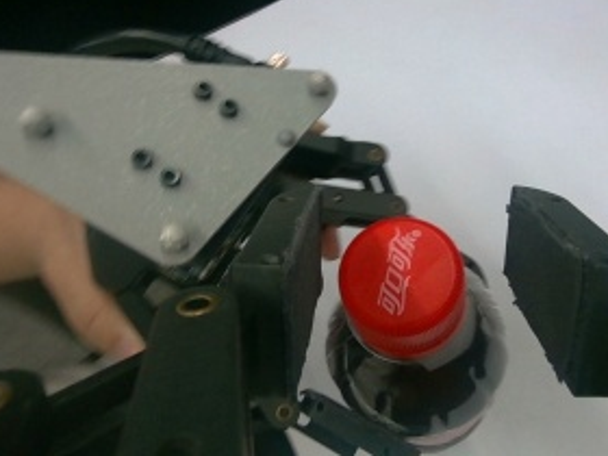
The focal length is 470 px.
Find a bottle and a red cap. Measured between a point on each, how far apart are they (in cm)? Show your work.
Bottle: at (415, 350), depth ≈ 11.7 cm
Red cap: at (402, 270), depth ≈ 11.5 cm
Offset in the image plane ≈ 2.0 cm
Depth offset = 11.7 - 11.5 = 0.2 cm
Distance = √(offset in the image plane² + depth offset²) = √(2.0² + 0.2²) = 2.0 cm
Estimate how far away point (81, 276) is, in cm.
15.8
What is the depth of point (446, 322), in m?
0.112
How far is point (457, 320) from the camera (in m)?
0.117
